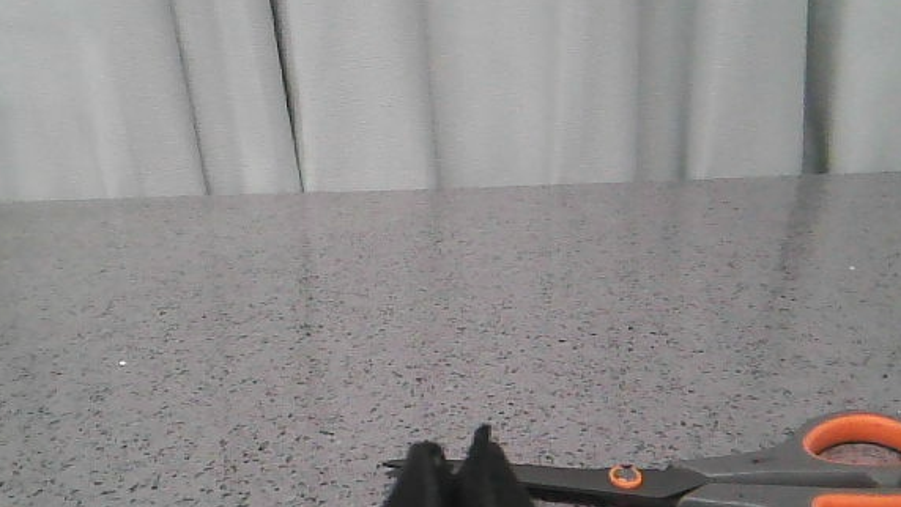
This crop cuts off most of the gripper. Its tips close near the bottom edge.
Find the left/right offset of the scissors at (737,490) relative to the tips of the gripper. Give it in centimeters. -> 8.9 cm to the right.
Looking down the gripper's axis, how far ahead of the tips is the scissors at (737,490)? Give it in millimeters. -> Approximately 105 mm.
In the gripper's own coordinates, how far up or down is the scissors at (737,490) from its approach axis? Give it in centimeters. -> 7.5 cm down.
